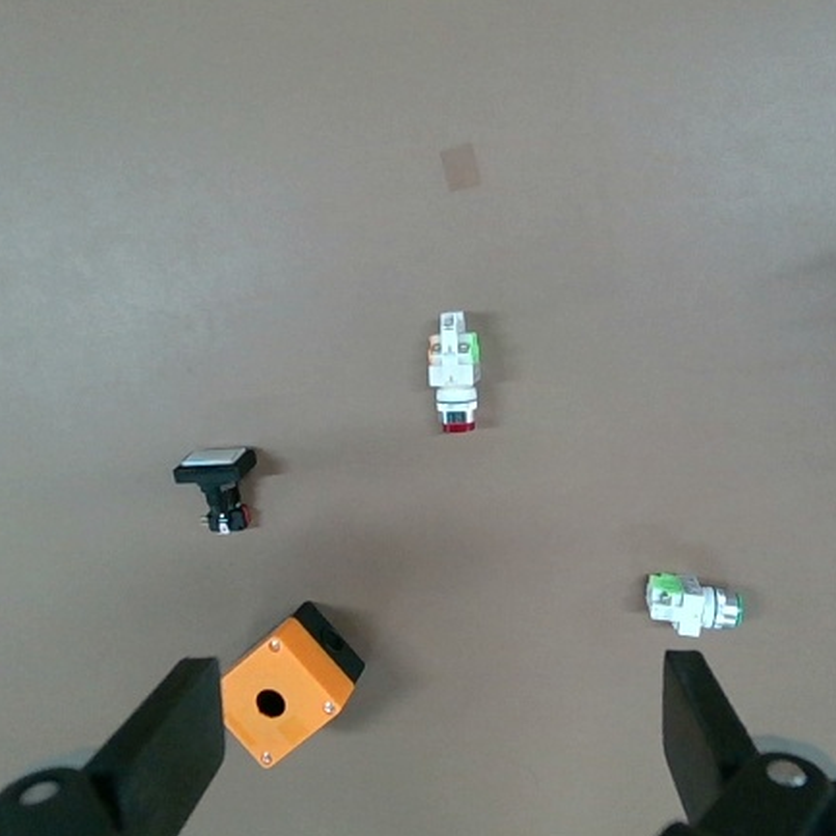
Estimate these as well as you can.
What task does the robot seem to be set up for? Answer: Picking up or assembling push-button parts
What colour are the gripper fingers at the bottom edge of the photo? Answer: Black
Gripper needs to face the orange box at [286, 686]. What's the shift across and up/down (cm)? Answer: 13.5 centimetres to the left and 17.5 centimetres down.
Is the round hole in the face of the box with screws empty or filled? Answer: The round hole is empty.
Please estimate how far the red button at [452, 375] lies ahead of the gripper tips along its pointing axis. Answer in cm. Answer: About 34.4 centimetres.
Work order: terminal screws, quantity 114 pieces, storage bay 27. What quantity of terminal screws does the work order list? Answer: The work order lists 114 pieces.
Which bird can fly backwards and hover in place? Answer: The hummingbird
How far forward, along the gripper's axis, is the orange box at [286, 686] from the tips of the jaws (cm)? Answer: About 34.0 centimetres.
